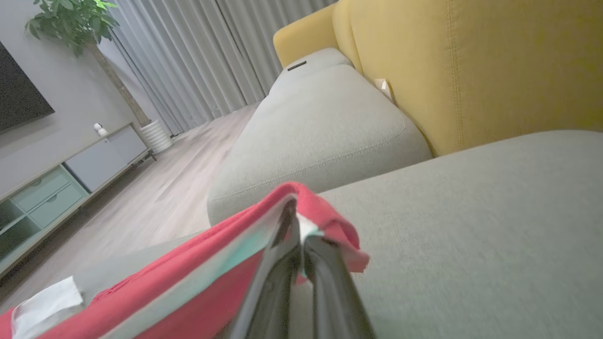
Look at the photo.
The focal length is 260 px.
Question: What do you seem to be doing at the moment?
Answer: I seem to be picking up or moving a striped cloth on the sofa.

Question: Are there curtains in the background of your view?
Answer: Yes, grey ones.

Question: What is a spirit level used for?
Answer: Checking whether a surface is level.

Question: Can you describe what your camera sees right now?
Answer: A gripper is holding a red and white striped cloth over a grey and yellow sofa in a living room with a cabinet, a potted plant and grey curtains.

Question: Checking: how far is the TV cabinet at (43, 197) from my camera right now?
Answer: 183 centimetres

